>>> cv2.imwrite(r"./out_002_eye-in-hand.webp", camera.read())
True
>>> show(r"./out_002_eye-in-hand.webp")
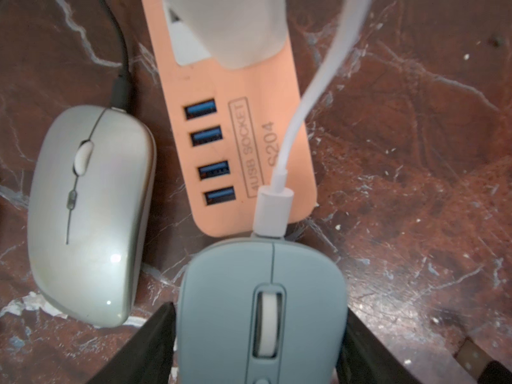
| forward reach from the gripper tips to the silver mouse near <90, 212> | 2.1 cm |
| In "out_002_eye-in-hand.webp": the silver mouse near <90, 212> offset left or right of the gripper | 7.4 cm to the left |
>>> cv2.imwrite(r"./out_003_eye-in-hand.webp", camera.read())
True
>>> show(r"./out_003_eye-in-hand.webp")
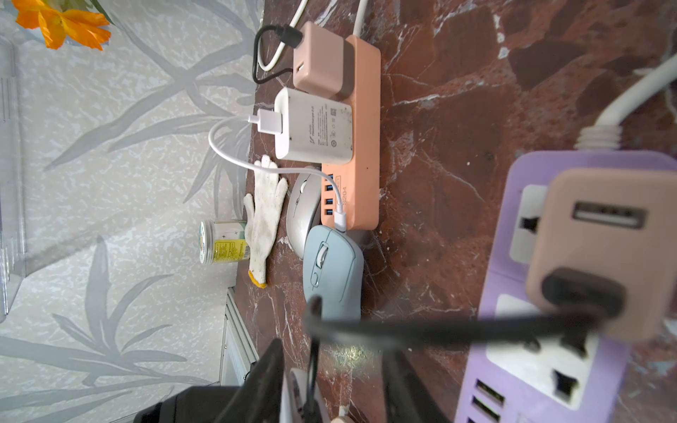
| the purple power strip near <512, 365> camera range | 11.3 cm |
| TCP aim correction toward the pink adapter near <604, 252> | 7.1 cm to the right / 5.1 cm up |
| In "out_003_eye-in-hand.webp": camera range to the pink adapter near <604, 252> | 6.2 cm |
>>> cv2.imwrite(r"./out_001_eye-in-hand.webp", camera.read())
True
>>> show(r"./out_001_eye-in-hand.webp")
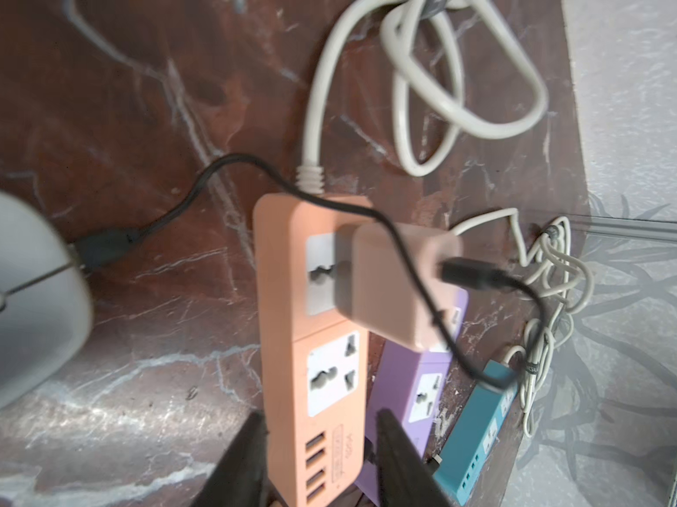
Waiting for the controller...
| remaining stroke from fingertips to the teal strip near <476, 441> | 14.7 cm |
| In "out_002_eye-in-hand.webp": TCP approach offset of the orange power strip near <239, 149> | 1.6 cm |
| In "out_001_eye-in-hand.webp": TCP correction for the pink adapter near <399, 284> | 2.8 cm to the right / 3.2 cm up |
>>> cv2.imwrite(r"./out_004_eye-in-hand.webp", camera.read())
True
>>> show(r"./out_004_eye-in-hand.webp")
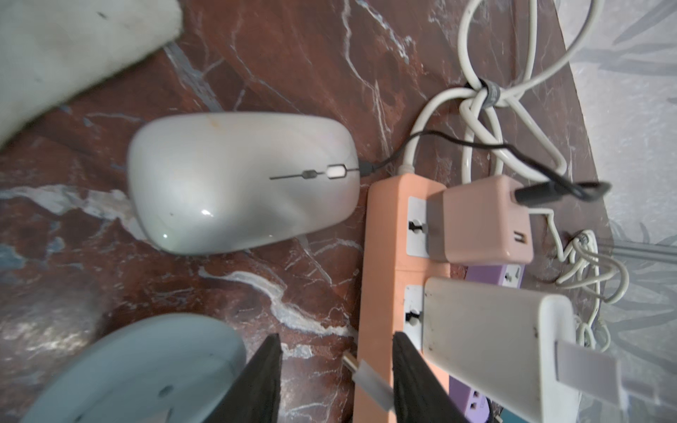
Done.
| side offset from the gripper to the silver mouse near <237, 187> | 4.2 cm to the left |
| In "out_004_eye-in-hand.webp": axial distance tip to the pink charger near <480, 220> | 4.3 cm |
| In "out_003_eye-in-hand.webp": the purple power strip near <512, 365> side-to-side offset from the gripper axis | 8.6 cm to the right |
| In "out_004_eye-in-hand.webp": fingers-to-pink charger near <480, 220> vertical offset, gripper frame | 3.0 cm up |
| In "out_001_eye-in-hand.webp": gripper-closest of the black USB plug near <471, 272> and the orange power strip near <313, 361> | the orange power strip |
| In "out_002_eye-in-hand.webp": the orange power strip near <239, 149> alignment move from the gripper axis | 0.5 cm to the left / 6.5 cm up |
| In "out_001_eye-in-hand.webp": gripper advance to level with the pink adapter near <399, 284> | 2.8 cm |
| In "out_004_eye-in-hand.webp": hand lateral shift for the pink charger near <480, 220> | 7.3 cm to the right |
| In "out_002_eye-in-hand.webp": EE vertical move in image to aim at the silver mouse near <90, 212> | up |
